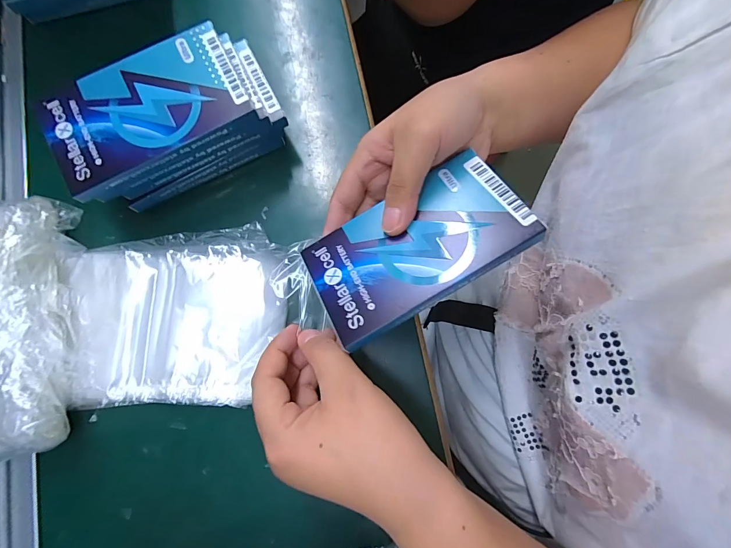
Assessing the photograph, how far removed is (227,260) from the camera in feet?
0.911

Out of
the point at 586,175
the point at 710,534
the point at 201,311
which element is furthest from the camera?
the point at 201,311

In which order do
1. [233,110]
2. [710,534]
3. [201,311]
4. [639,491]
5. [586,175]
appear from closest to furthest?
[710,534]
[639,491]
[586,175]
[233,110]
[201,311]

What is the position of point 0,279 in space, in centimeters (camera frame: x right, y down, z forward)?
(-24.5, 0.4, 24.2)

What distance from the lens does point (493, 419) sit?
0.994 feet

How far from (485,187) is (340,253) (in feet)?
0.327

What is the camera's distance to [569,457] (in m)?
0.195

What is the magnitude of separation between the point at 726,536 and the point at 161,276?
1.113ft

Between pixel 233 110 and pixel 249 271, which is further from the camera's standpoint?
pixel 249 271

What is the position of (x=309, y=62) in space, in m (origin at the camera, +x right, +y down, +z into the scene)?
(-0.050, -0.191, 0.319)

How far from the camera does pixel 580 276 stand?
0.201m

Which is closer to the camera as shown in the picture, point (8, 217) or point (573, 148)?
point (573, 148)

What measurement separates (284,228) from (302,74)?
144 millimetres

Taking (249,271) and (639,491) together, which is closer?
(639,491)

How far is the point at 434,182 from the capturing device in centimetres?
22.9

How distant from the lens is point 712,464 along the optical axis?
13.5cm

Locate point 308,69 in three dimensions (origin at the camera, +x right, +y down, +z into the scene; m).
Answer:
(-0.050, -0.184, 0.317)

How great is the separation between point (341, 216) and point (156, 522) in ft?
0.828

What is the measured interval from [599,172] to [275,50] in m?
0.285

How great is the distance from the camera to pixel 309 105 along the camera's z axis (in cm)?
31.0

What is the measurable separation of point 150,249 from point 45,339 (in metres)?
0.089

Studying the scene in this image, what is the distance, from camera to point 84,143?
0.239m

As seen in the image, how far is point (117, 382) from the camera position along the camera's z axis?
10.26 inches
